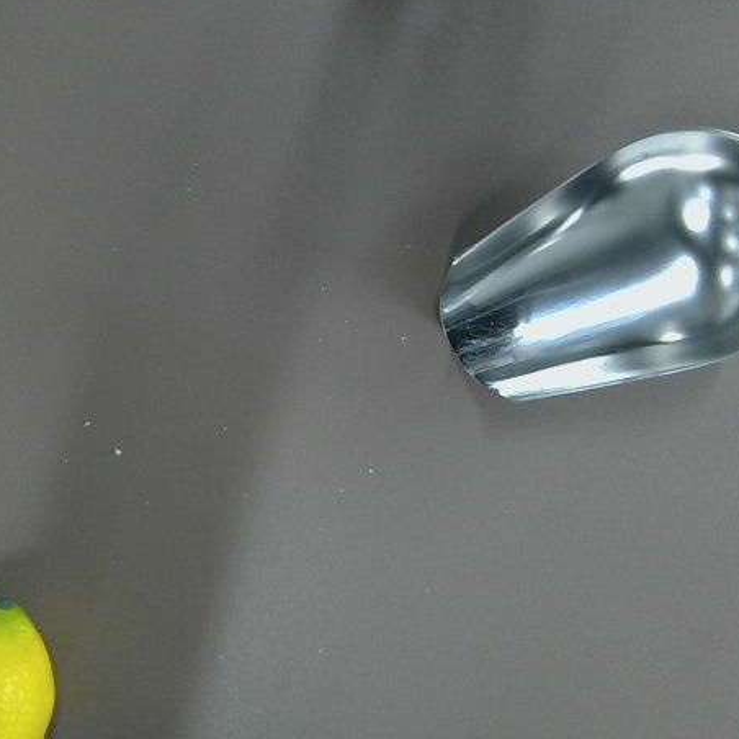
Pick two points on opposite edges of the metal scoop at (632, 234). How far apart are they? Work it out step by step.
True size ≈ 9.6 cm
Edges: (616, 151), (660, 373)
Size in pixels = √((660 - 616)² + (373 - 151)²) = 226 px
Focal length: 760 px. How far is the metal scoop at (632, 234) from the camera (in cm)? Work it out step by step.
Depth = focal length · true size / size in pixels = 760 · 9.6 / 226 = 32.3 cm
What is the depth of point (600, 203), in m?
0.321
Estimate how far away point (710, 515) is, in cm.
34.3
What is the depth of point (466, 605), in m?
0.346
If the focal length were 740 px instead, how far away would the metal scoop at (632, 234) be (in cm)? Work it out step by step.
Depth = focal length · true size / size in pixels = 740 · 9.6 / 226 = 31.4 cm
